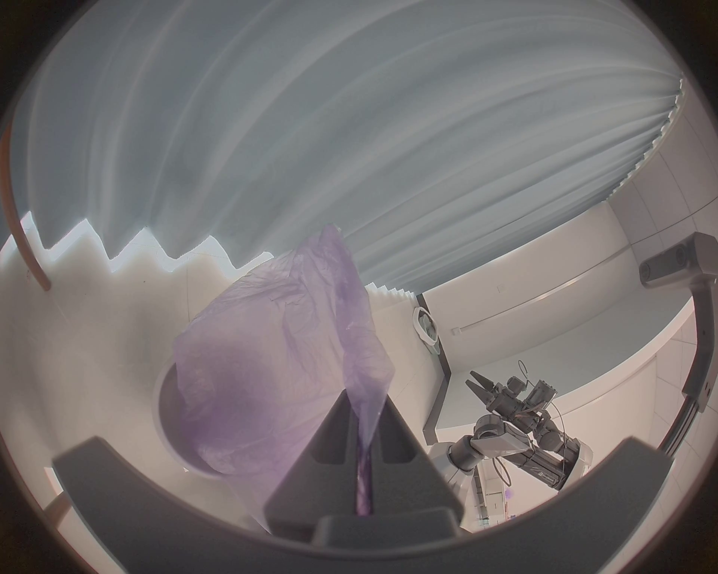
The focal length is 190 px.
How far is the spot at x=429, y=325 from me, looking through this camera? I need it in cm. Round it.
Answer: The depth is 197 cm.
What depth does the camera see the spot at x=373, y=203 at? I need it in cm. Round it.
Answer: 52 cm from the camera.
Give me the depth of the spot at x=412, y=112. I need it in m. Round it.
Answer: Depth: 0.26 m.
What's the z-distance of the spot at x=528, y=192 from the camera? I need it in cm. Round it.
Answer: Depth: 64 cm.
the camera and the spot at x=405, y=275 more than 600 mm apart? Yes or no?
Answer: Yes
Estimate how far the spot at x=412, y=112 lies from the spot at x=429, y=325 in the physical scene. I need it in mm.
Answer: approx 1958 mm
